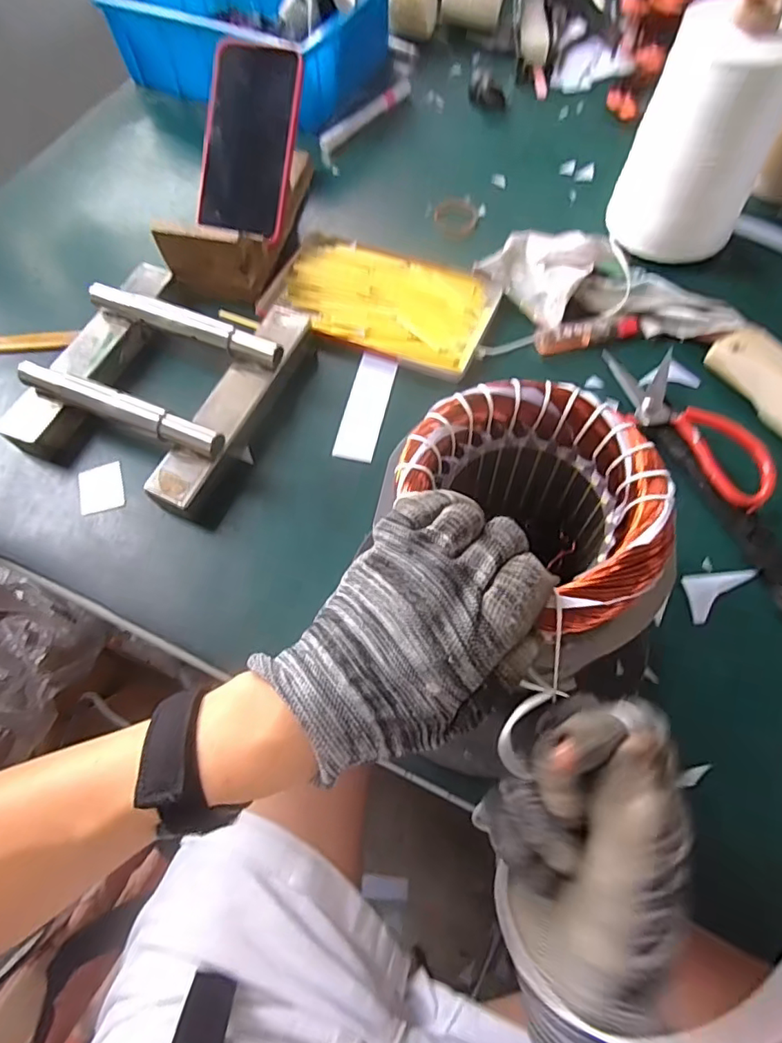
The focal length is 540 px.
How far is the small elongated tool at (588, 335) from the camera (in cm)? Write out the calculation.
Opposite edges: (534, 344), (641, 324)
Real size across the view: about 9.4 cm
Size in pixels = sqrt((641 - 534)^2 + (344 - 324)^2) = 109 px
Distance = focal length * real size / size in pixels = 540 * 9.4 / 109 = 46.6 cm
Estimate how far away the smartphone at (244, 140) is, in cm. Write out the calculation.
Opposite edges: (263, 43), (236, 233)
Real size across the view: about 17.8 cm
Size in pixels = sqrt((263 - 236)^2 + (233 - 43)^2) = 192 px
Distance = focal length * real size / size in pixels = 540 * 17.8 / 192 = 50.1 cm
